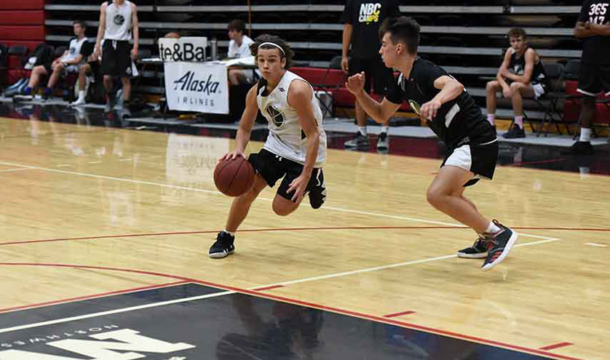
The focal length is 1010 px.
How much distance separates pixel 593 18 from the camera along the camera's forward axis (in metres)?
12.0

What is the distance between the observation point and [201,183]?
31.2ft

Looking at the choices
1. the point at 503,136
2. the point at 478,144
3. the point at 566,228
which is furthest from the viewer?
the point at 503,136

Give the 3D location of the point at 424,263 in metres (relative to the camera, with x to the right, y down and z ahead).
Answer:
(0.73, 0.51, 6.20)

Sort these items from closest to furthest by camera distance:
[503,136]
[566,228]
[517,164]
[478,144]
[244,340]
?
[244,340], [478,144], [566,228], [517,164], [503,136]

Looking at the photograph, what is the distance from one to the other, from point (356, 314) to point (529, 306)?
92cm

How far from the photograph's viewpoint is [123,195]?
28.8ft

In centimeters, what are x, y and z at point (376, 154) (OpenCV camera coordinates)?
(83, -30, 1176)

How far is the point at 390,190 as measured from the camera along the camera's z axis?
9149mm

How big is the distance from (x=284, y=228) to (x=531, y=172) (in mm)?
3834

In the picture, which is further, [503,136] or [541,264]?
[503,136]

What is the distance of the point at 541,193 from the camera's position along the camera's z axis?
902 centimetres

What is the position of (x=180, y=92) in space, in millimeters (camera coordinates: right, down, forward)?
(-1903, -1332, 15421)

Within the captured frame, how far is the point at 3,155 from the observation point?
11.6 metres

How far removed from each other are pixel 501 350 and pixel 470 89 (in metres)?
11.2

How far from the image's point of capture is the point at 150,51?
1895 centimetres

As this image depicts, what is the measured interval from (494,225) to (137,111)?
38.6 ft

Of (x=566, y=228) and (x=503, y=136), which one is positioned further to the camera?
(x=503, y=136)

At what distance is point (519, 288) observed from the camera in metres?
5.56

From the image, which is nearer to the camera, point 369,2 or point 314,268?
point 314,268

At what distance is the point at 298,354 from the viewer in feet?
14.0

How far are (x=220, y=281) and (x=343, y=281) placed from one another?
2.25 ft

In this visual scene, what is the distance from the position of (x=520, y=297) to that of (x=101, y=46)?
1253cm
